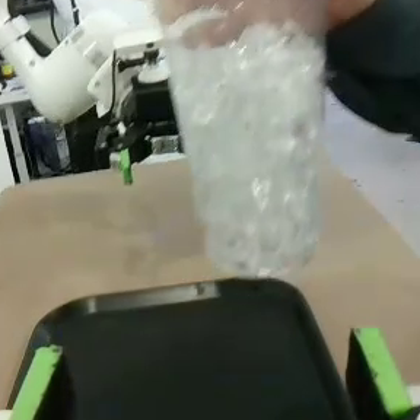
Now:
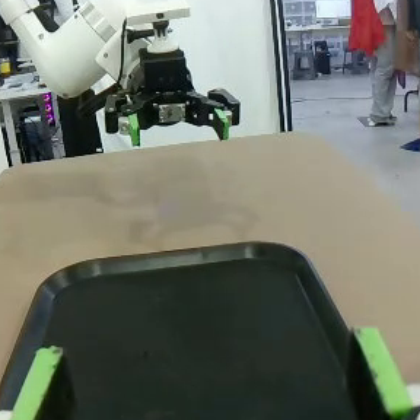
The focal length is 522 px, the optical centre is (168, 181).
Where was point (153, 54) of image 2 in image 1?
[145, 84]
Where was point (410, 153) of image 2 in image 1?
[417, 146]
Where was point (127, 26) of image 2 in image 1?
[117, 56]
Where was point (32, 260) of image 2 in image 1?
[29, 293]
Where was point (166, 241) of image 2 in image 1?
[162, 272]
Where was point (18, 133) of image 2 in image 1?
[22, 135]
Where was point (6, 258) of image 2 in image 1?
[4, 291]
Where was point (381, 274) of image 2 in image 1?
[375, 308]
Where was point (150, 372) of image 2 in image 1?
[143, 417]
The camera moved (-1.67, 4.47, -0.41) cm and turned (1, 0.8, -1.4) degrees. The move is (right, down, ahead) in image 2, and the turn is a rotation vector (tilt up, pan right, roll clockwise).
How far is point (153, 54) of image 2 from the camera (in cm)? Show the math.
Same point in image 1: (145, 84)
Lens distortion: small
Corrected for the turn = (145, 84) rotated by (-1, -0.8, 1.4) degrees = (140, 93)
Shift in y = 93 − 54 = 39 px
Pixels from centre = 93 − 181 = -88 px
Depth = (focal length × move down − pixels from centre × move ahead) ÷ shift = (522 × 4.47 − (-88) × (-0.41)) ÷ 39 = (2333.34 − 36.08) ÷ 39 = 2297.26 ÷ 39 = 58.9 cm
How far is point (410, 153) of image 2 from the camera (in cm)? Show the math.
Same point in image 1: (417, 146)
Lens distortion: too large to triangulate
Estimated depth ≈ 346.2 cm
